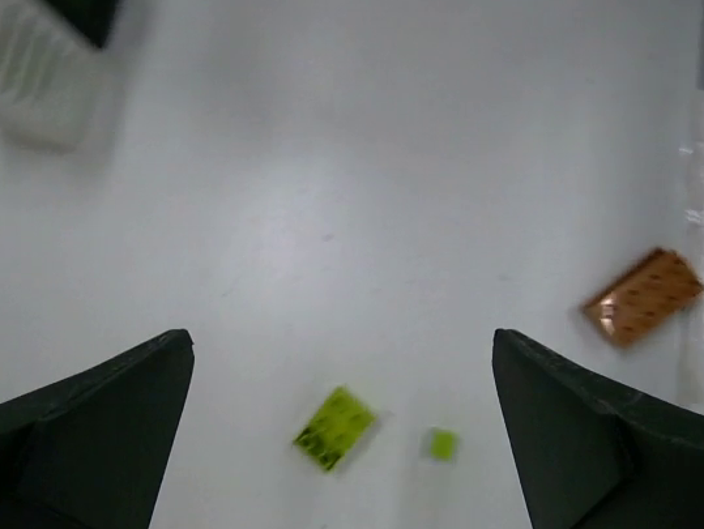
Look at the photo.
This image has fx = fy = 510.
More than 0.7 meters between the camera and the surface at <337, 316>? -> No.
